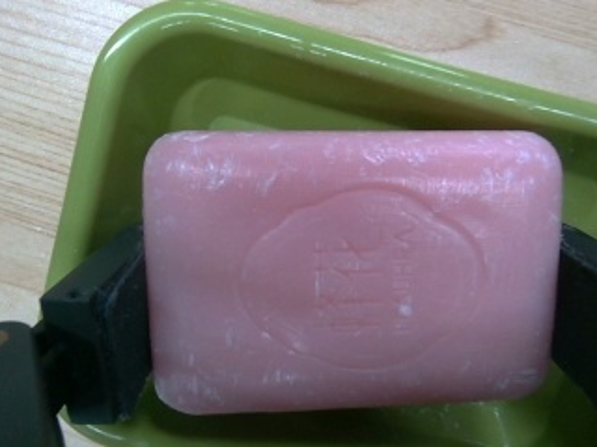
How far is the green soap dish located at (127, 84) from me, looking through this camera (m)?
Close to 0.076 meters.
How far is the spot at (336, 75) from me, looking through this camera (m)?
Close to 0.073 meters.
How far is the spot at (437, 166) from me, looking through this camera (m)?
Close to 0.063 meters.
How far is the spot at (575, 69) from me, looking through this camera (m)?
Close to 0.110 meters.
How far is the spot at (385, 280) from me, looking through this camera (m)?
Close to 0.066 meters.
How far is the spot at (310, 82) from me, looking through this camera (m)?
Close to 0.082 meters.
